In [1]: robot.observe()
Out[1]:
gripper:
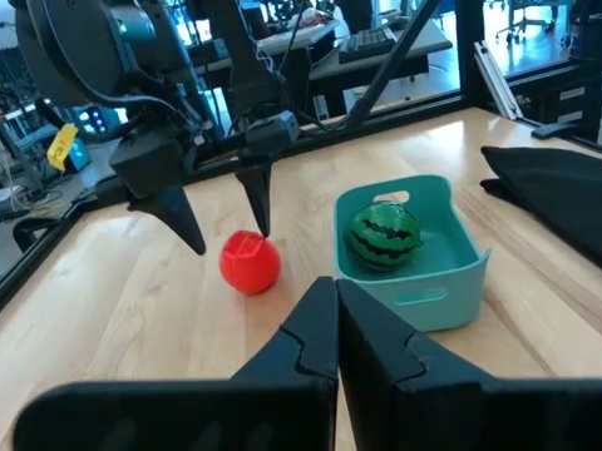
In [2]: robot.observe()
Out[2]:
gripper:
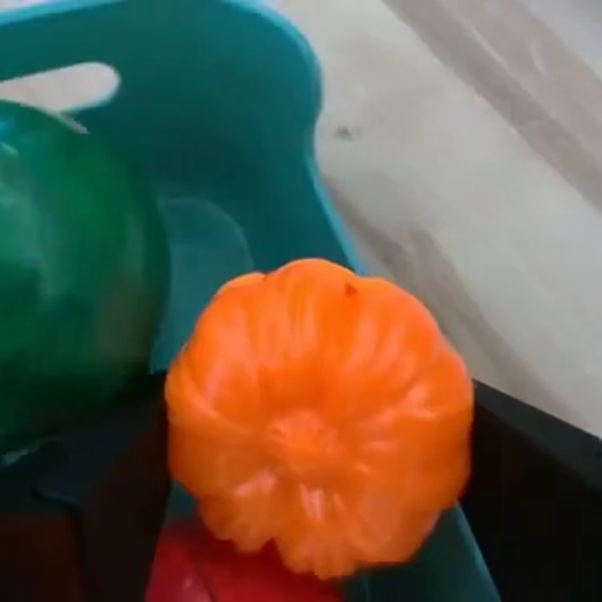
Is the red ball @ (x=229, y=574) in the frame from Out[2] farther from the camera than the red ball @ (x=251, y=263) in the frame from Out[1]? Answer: No.
